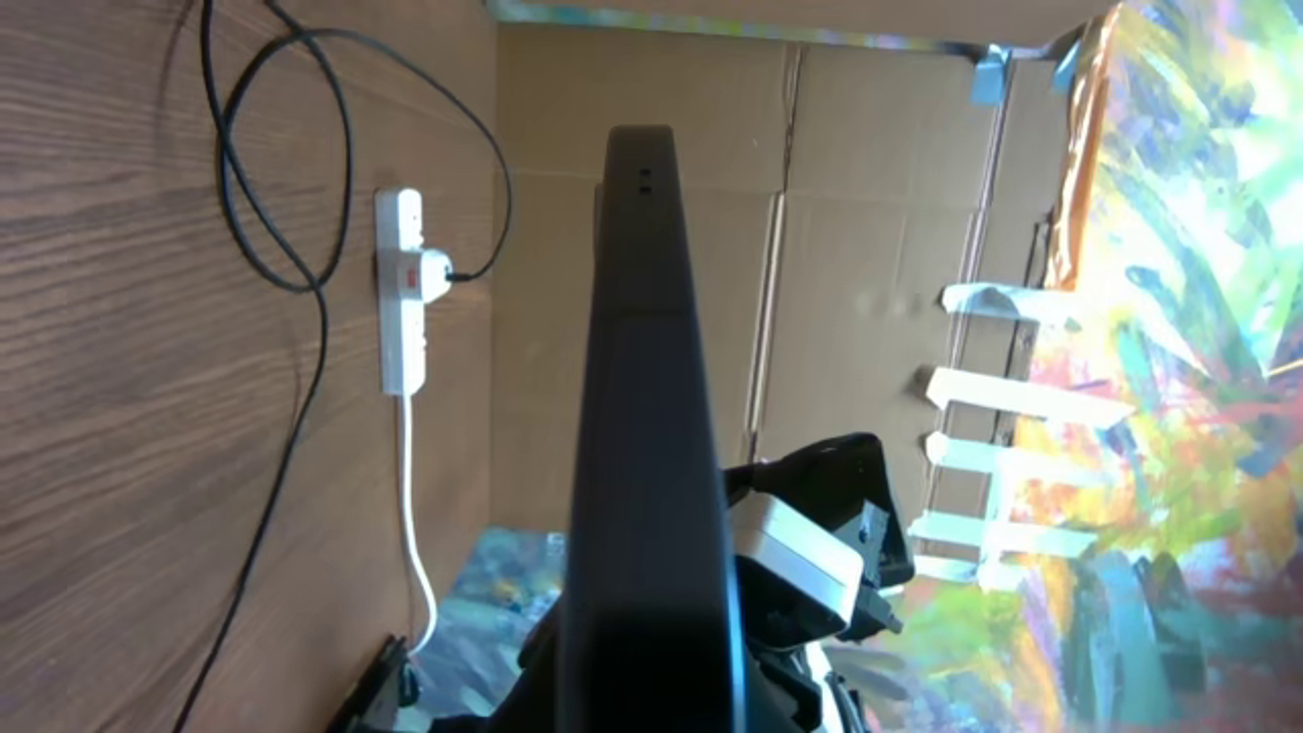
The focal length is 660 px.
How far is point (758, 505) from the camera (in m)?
0.202
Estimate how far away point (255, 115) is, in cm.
44.3
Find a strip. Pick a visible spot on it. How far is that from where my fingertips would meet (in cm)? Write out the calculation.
Where the fingertips would meet: at (646, 601), depth ≈ 9.5 cm
Strip: at (957, 385), depth ≈ 105.9 cm
Ahead = object depth - fingertip depth = 105.9 - 9.5 = 96.4 cm
Right of the fingertips ≈ 49.0 cm
Down from the fingertips ≈ -0.5 cm
Total distance = sqrt(ahead^2 + right^2 + down^2) = sqrt(96.4^2 + 49.0^2 + (-0.5)^2) = 108.1 cm
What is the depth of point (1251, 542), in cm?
112.8
